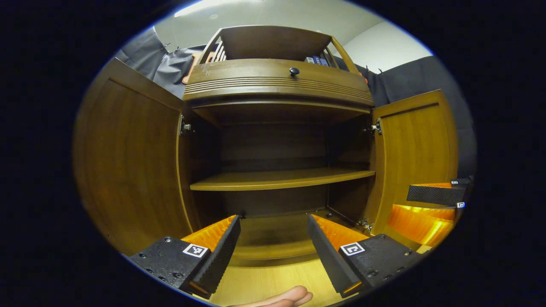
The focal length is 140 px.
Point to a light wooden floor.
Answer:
[273,281]

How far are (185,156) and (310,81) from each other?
0.362 metres

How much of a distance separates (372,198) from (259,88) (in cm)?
49.1

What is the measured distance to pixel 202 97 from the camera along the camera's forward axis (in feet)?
0.823

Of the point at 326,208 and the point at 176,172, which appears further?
the point at 326,208

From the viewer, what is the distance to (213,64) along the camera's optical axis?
263mm

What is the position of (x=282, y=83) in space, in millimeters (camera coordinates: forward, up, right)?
(275, 189, 24)

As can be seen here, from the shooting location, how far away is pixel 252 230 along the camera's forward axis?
0.492 m

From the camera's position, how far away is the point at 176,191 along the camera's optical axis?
218mm

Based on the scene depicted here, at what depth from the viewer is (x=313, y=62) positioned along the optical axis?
0.495 m

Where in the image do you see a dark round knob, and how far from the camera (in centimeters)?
(294, 71), 26.6 centimeters

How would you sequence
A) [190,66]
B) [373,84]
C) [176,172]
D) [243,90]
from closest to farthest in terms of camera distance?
[176,172] → [243,90] → [190,66] → [373,84]

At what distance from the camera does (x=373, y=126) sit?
0.318m

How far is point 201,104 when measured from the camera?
0.873 feet

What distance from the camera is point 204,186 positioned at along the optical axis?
0.876ft

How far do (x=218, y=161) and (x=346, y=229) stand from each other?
1.792ft

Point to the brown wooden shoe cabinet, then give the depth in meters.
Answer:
(279, 85), 0.274 meters

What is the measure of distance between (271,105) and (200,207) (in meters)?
0.357

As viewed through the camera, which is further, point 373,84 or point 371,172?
point 373,84

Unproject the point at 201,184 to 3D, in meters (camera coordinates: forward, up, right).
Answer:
(0.278, -0.075, -0.165)
